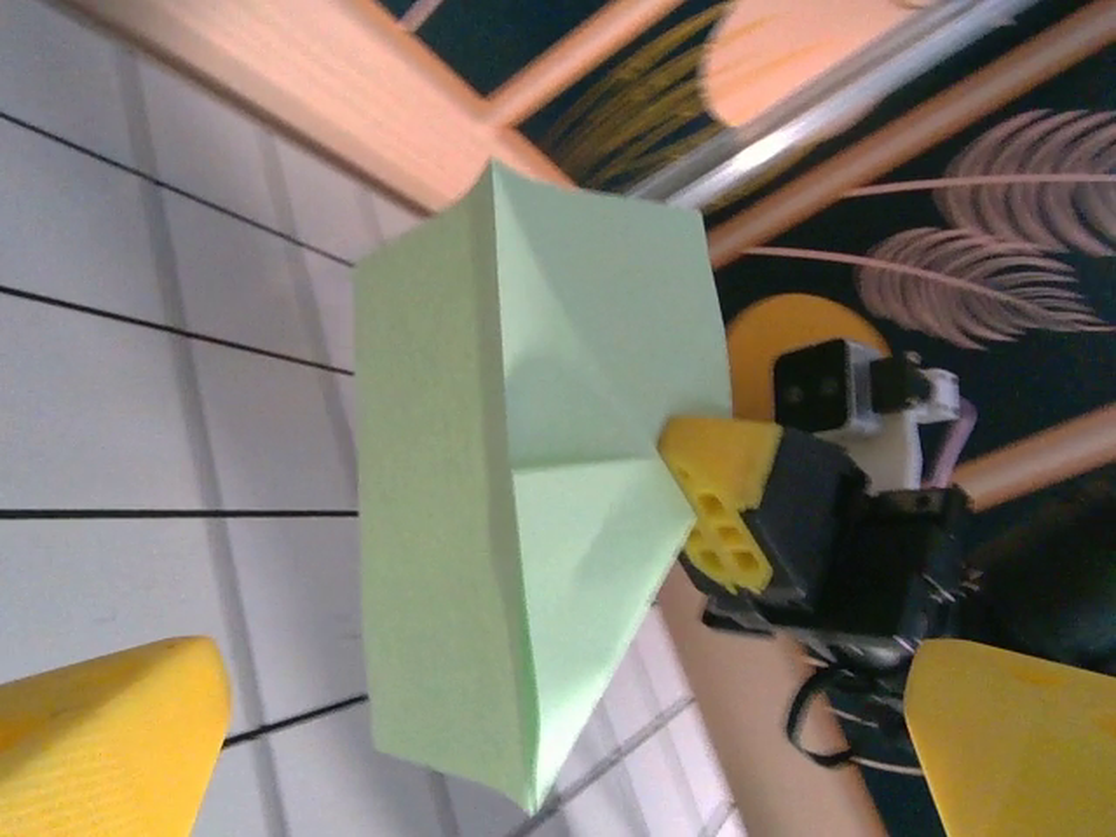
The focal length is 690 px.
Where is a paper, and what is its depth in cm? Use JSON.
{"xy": [541, 323], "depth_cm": 22.2}
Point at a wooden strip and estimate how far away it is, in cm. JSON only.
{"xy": [555, 60], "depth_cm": 59.8}
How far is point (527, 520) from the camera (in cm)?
19.9
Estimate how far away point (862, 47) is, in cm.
72.8
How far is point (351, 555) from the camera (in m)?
0.386
